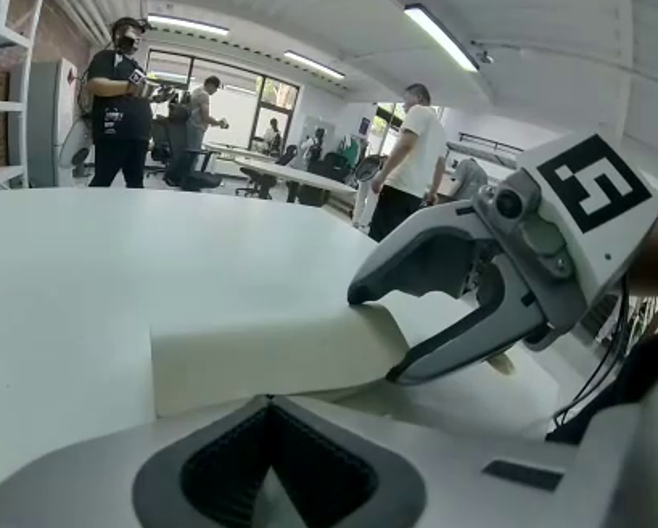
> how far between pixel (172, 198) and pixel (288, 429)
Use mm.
436 millimeters
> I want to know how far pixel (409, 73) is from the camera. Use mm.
3564 millimeters
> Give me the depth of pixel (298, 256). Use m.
0.326 meters
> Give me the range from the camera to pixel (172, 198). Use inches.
14.7 inches
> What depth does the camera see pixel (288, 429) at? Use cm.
8.4 centimeters
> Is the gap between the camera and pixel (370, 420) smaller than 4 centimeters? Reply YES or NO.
NO
